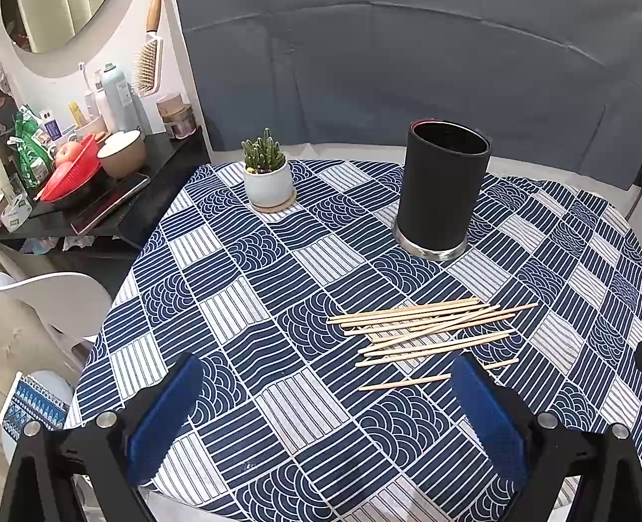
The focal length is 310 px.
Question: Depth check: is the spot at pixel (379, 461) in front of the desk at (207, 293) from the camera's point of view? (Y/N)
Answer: Y.

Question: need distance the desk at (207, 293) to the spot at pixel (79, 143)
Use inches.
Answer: 18.6

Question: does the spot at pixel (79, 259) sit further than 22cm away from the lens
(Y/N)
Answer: Y.

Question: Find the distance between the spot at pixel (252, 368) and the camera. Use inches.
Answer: 12.3

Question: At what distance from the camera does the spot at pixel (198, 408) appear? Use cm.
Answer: 28.2

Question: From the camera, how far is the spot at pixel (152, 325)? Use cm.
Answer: 35.5

